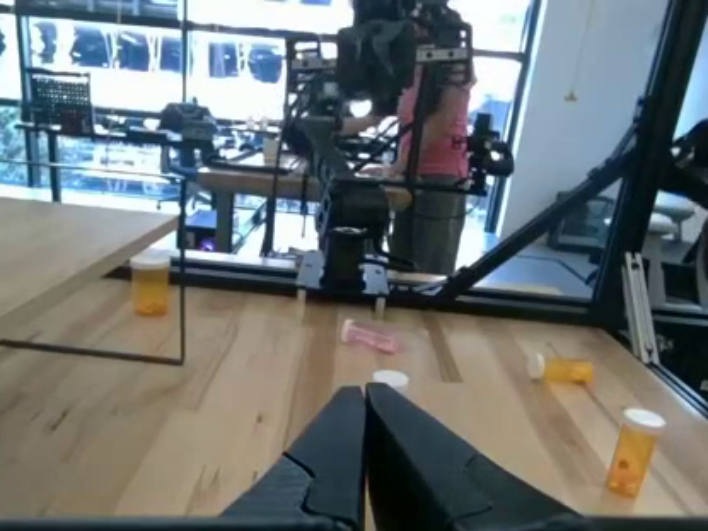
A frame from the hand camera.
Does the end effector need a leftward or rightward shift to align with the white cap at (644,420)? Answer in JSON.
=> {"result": "right"}
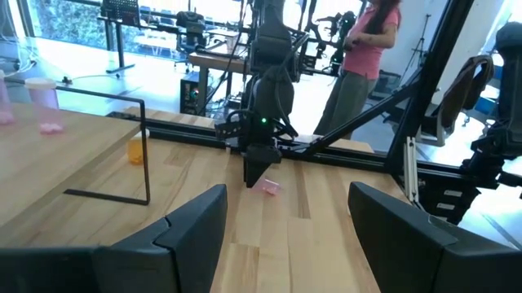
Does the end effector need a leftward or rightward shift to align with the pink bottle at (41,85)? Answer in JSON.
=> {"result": "left"}
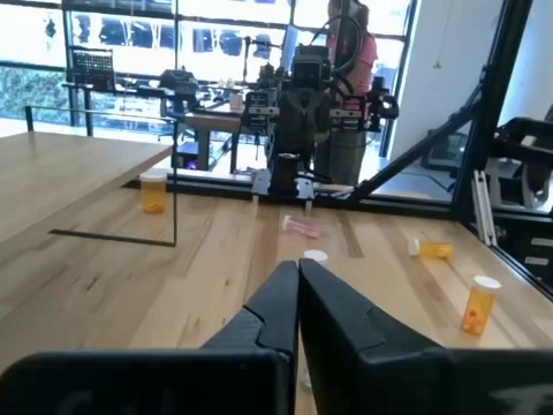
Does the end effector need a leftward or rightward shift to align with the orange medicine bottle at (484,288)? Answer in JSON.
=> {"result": "right"}
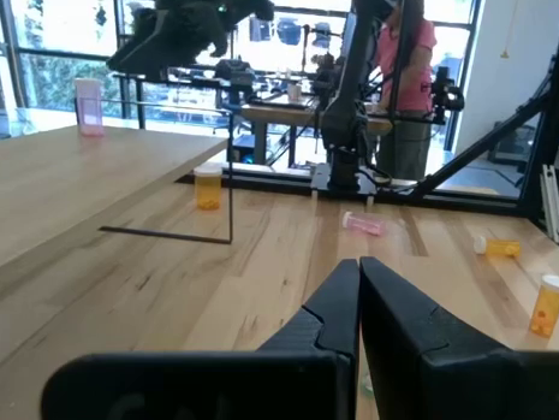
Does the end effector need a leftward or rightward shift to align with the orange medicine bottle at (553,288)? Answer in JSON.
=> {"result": "right"}
